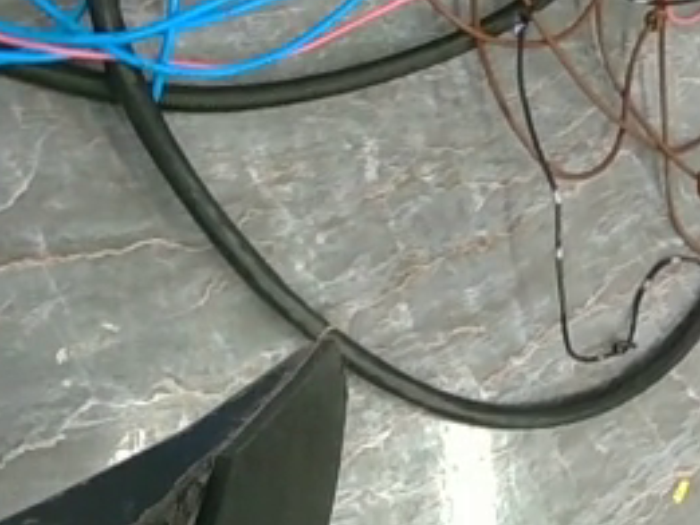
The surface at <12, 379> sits 0.218 m from the camera.
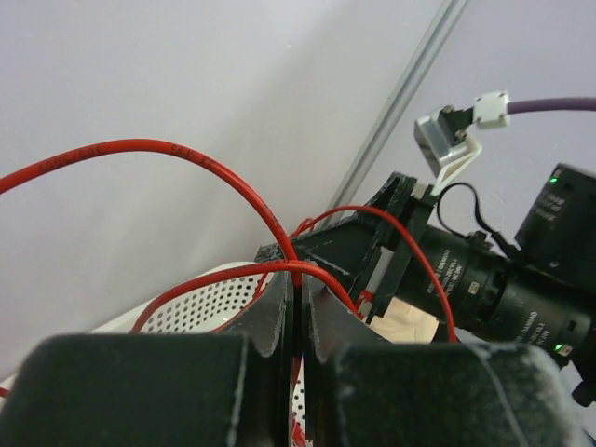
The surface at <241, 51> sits 0.288 m from the camera.
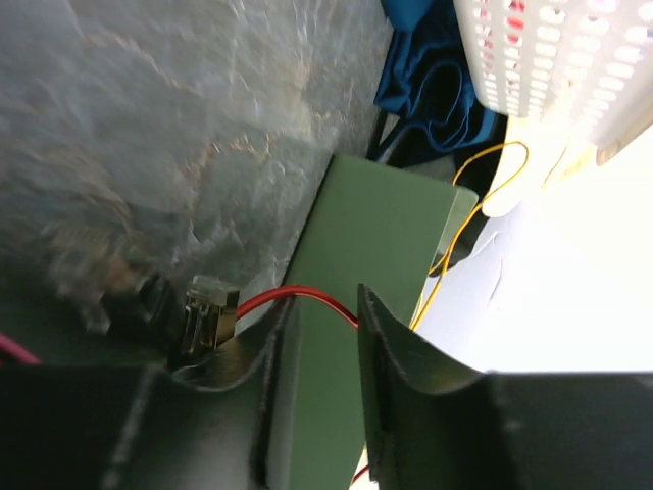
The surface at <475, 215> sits 0.487 m from the camera.
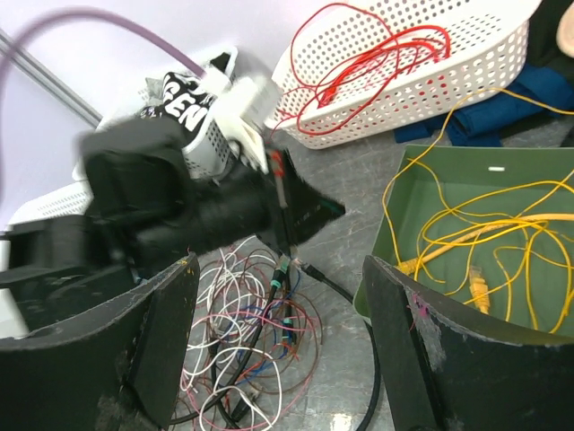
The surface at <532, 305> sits 0.310 m from the camera.
